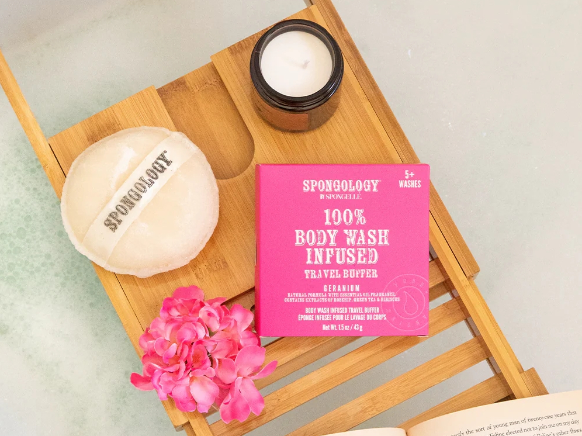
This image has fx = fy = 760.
Q1. What's the camera's distance to the round bath sponge (cm)?
A1. 46

Q2. depth of the pink flower seen at column 203, row 355
(in cm)
A2. 43

Q3. Need depth of the pink product box from the camera. (in cm)
A3. 47

Q4. what is distance of the amber glass candle jar to the camera
(in cm)
A4. 46

Q5. How far back from the lens is the sponge label band (cm)?
A5. 46

Q6. How long would a straight line from the round bath sponge seen at column 140, row 201 to the pink product box seen at column 342, row 249 be (cm)?
A6. 13

Q7. How far is the wooden slat seen at column 325, row 345 from where the picture was taken (cm)?
A7. 50

